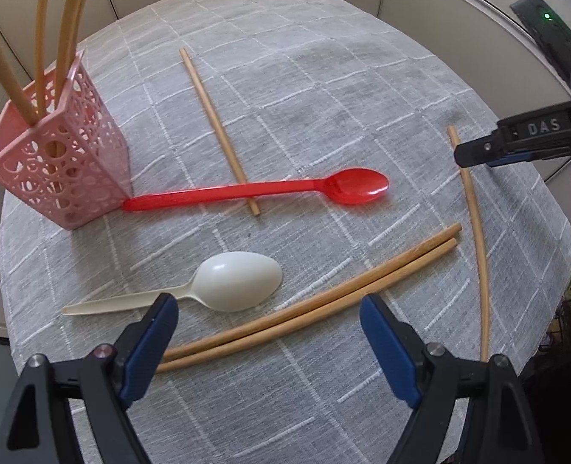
What is the distance between the camera and the spot at (450, 158)? [cm]
Answer: 18.9 cm.
How far is the spot at (450, 158) away from the spot at (307, 96)? [cm]
Answer: 13.7 cm.
12 cm: is the spot at (479, 171) farther than that from the camera? Write 1 for yes and 0 for no.
Answer: 1
What is the distance between the camera and the spot at (209, 274)? [cm]
Answer: 13.7 cm.
